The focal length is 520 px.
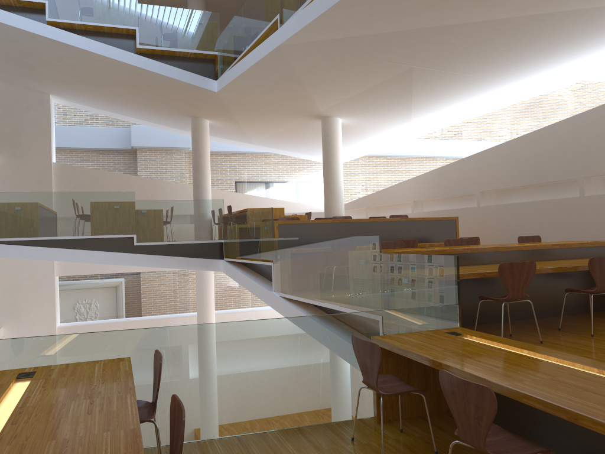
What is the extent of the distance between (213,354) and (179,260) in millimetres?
6378

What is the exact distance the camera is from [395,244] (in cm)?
636

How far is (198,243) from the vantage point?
32.9 feet

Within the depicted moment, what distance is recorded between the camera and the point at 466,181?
9.66 meters

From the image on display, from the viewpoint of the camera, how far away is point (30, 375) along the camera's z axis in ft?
9.78

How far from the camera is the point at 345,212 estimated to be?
15223mm

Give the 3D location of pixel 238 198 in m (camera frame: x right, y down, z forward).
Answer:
(-1.79, -0.78, 14.60)

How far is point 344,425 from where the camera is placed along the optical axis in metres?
3.67

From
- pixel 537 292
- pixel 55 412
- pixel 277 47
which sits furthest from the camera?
pixel 277 47

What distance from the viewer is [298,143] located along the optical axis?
14082 mm

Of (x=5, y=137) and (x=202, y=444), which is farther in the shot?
(x=5, y=137)

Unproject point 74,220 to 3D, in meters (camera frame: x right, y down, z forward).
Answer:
(-3.95, -0.12, 9.06)

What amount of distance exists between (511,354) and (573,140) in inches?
214

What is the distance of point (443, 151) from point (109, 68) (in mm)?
6699

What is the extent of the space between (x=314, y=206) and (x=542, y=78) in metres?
8.25

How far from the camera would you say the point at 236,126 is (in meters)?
12.8

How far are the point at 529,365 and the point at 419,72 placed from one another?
5951 millimetres

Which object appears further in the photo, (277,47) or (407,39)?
(277,47)

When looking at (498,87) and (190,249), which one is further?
(190,249)

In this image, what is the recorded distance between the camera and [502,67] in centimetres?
758

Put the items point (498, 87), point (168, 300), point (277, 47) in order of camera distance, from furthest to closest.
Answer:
point (168, 300), point (498, 87), point (277, 47)

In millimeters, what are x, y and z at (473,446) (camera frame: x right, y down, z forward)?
(752, 965, 2302)

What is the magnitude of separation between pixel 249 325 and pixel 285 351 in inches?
12.5
